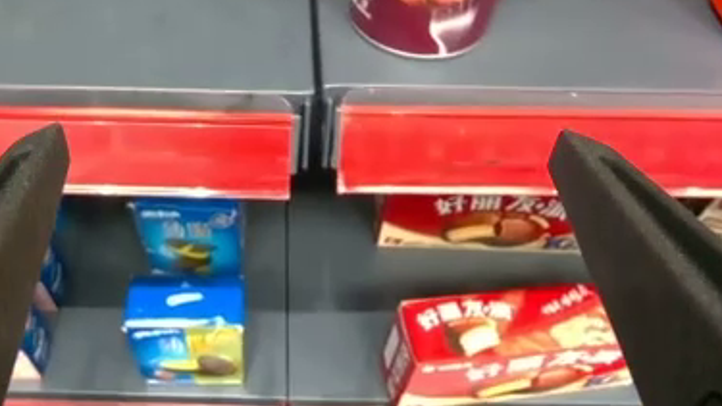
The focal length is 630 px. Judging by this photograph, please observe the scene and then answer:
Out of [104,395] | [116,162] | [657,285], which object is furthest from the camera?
[104,395]

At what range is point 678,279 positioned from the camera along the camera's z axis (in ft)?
0.305

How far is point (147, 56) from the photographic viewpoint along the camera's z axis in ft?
0.942

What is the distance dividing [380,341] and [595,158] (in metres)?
0.470

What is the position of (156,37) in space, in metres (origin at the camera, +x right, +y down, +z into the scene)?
(-0.100, -0.081, 0.295)

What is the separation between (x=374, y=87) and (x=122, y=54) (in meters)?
0.120

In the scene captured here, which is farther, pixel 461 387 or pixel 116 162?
pixel 461 387

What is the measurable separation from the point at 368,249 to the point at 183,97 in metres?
0.358

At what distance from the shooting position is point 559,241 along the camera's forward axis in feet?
2.083

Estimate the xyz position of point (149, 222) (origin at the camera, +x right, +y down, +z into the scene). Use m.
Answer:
(-0.180, 0.017, 0.519)

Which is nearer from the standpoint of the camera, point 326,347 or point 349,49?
point 349,49

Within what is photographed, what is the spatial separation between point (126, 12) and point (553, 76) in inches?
8.11

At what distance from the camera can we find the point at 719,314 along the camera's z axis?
0.288ft

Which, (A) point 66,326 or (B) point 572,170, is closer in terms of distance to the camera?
(B) point 572,170

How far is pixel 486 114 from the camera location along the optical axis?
29.3 centimetres

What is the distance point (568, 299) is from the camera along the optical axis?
20.49 inches

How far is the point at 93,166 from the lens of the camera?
0.280 meters

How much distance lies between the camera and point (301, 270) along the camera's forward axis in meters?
0.596

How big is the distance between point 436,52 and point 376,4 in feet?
0.116

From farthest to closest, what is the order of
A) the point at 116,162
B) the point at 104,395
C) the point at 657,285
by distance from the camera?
1. the point at 104,395
2. the point at 116,162
3. the point at 657,285

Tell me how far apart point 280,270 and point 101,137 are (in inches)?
13.15

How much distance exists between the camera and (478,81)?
0.952 ft

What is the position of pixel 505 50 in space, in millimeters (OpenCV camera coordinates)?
(66, -71, 301)
